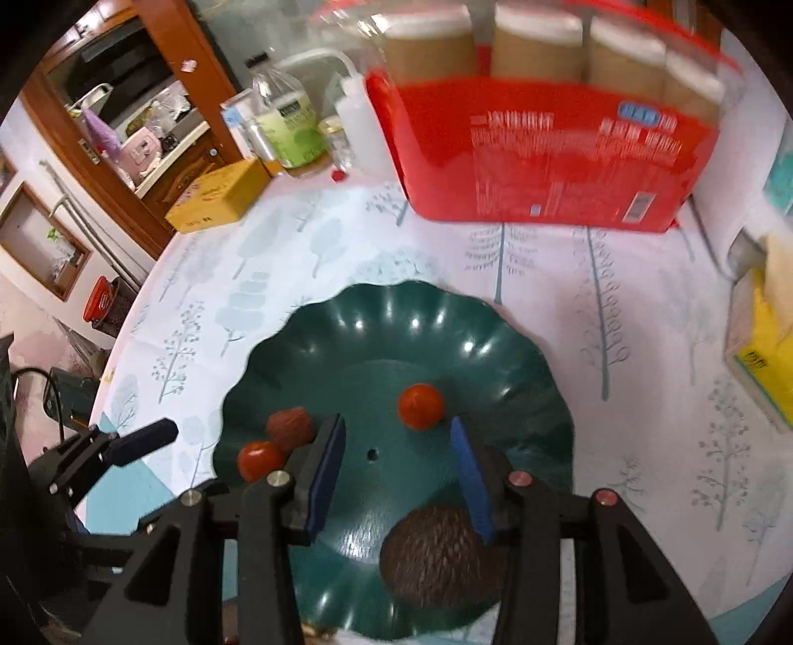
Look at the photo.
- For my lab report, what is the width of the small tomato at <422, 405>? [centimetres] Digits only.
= 2.8
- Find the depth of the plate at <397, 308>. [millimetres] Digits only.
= 212
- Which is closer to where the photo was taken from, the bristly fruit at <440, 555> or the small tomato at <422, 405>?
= bristly fruit
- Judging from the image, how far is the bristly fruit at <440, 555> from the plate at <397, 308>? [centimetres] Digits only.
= 15.8
